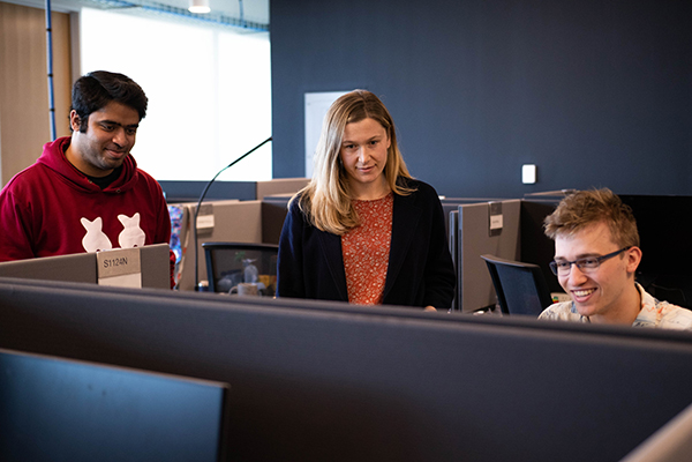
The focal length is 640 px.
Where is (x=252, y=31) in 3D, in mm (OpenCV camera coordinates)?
(-1170, -2477, 7949)

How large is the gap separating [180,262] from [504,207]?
1548 mm

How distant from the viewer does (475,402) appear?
62cm

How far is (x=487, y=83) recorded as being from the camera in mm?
4809

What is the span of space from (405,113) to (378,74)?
0.41 m

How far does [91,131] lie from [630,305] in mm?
1313

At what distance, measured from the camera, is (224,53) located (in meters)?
7.86

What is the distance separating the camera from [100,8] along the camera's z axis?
255 inches

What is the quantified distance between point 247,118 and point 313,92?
9.17ft

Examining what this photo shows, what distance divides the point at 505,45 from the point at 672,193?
5.17ft

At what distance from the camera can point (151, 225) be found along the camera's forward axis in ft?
5.53

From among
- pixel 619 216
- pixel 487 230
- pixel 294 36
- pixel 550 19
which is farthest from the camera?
pixel 294 36

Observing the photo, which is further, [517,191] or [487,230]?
[517,191]

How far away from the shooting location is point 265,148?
8492mm

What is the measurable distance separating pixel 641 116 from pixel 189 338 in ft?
14.0

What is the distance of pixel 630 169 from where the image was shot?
4.36m

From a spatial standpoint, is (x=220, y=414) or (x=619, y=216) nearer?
(x=220, y=414)

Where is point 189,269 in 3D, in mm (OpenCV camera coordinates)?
(-743, 184, 3037)

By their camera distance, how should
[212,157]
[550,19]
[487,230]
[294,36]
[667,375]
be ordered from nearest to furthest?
[667,375] < [487,230] < [550,19] < [294,36] < [212,157]

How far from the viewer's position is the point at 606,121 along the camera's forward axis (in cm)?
442

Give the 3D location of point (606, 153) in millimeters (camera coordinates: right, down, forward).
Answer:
(1804, -540, 4430)

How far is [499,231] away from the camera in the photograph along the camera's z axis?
119 inches

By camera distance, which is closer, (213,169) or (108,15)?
(108,15)
